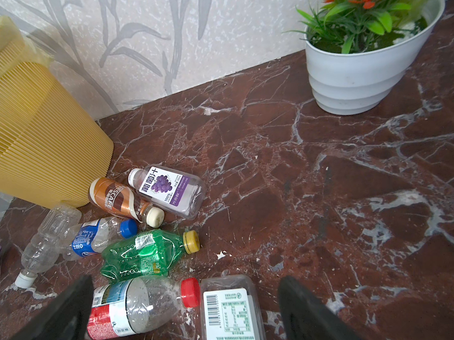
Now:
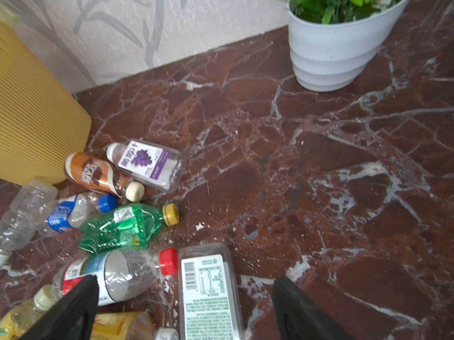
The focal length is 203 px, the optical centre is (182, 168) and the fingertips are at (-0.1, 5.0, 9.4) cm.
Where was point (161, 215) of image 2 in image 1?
[182, 242]
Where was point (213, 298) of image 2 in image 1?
[238, 336]
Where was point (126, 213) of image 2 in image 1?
[146, 240]
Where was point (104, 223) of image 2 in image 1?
[126, 249]
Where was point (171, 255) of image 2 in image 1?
[192, 286]
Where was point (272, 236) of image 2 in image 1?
[299, 269]
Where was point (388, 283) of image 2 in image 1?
[439, 331]
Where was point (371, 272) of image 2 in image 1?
[417, 315]
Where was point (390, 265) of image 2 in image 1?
[439, 308]
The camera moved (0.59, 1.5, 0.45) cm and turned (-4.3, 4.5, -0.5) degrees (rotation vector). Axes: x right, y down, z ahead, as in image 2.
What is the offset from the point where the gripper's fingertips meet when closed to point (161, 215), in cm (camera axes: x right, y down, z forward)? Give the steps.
In image 1: (182, 242)
Lens distortion: small, but non-square pixels can throw off triangulation
Depth ~ 31.0 cm
Right of the camera ~ -3.1 cm
Down from the camera ~ 6.7 cm
Offset = (right, down, depth) - fingertips = (-3.1, 6.7, 31.0) - (-0.1, 5.0, 9.4) = (-3.0, 1.7, 21.6) cm
Is that point where the fingertips would close? no
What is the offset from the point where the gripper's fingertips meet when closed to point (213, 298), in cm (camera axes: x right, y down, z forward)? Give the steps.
In image 1: (238, 336)
Lens distortion: small, but non-square pixels can throw off triangulation
Depth ~ 22.7 cm
Right of the camera ~ 3.5 cm
Down from the camera ~ 13.6 cm
Offset = (right, down, depth) - fingertips = (3.5, 13.6, 22.7) - (-0.1, 5.0, 9.4) = (3.6, 8.6, 13.3) cm
Is that point where the fingertips would close? no
